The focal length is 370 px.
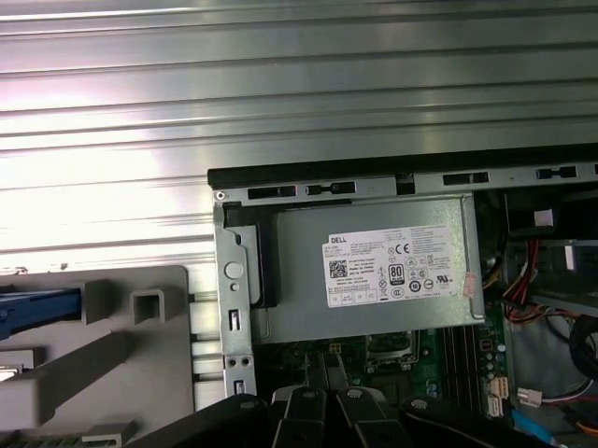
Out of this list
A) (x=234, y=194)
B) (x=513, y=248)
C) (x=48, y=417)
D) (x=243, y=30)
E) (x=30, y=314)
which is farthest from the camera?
(x=243, y=30)

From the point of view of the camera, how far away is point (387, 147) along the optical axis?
383mm

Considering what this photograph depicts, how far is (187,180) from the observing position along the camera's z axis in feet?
1.230

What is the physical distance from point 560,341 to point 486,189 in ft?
0.868

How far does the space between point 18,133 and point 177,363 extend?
0.931 ft

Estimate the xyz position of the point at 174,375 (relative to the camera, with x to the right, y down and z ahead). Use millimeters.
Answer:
(-122, 144, 359)

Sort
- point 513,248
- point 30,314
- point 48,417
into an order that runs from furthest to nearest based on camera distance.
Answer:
point 513,248
point 30,314
point 48,417

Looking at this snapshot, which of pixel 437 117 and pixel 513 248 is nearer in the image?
pixel 513 248

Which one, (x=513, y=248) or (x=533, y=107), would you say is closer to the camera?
(x=513, y=248)

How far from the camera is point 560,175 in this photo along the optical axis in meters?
0.214

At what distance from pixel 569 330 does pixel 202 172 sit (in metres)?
0.395

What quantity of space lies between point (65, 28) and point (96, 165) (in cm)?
14.8

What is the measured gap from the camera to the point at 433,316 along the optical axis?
217 millimetres

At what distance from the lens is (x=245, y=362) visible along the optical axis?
19.8 cm

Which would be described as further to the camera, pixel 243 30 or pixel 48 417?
pixel 243 30

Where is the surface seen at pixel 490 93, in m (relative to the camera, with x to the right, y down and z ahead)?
(0.203, -0.144, 0.389)

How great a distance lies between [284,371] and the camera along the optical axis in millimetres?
349

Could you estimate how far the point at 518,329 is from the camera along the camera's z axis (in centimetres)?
36.7

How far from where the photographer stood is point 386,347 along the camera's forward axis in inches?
13.70

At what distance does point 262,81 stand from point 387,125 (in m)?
0.138

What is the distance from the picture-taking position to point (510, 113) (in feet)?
1.276

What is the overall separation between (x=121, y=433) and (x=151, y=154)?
0.872 feet

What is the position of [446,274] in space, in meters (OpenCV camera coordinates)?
(0.087, 0.027, 0.218)
